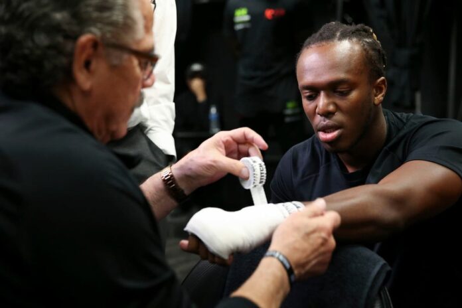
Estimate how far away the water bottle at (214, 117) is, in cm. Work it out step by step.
Edge pixels: (213, 104), (215, 133)
True size ~ 24.1 cm
Size in pixels = sqrt((215 - 213)**2 + (133 - 104)**2) = 29 px
Focal length ~ 600 px
Distance = focal length * true size / size in pixels = 600 * 24.1 / 29 = 498.6 cm
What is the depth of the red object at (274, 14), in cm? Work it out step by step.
Edge pixels: (264, 13), (285, 13)
True size ~ 13.2 cm
Size in pixels = 285 - 264 = 21 px
Distance = focal length * true size / size in pixels = 600 * 13.2 / 21 = 377.1 cm
